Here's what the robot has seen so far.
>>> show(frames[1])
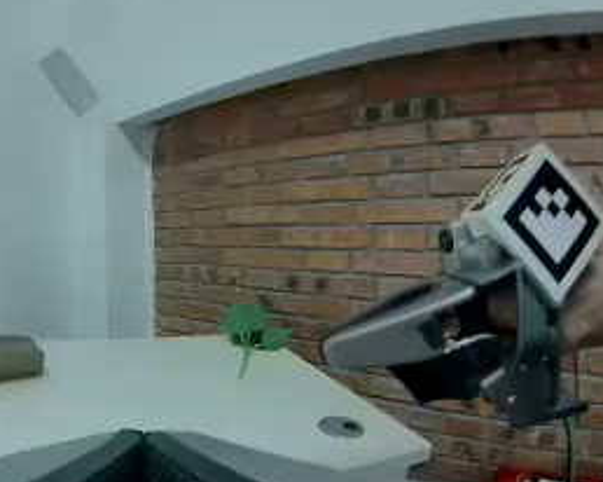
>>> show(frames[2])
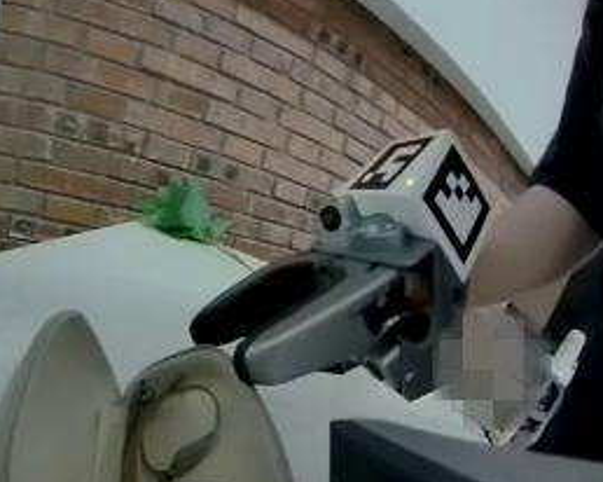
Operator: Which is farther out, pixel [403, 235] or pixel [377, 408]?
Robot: pixel [377, 408]
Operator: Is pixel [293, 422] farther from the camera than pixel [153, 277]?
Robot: no
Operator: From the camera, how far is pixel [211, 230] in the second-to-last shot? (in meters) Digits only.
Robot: 1.066
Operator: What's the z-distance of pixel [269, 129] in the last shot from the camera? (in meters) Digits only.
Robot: 0.870
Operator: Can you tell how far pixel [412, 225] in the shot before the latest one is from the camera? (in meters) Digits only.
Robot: 0.873
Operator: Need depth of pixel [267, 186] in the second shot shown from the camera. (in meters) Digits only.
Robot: 0.917
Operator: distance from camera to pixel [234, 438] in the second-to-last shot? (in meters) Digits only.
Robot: 0.440
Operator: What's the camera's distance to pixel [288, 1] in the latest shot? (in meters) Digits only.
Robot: 0.799
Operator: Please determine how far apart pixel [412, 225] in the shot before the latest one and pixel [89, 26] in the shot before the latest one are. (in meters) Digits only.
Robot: 1.122
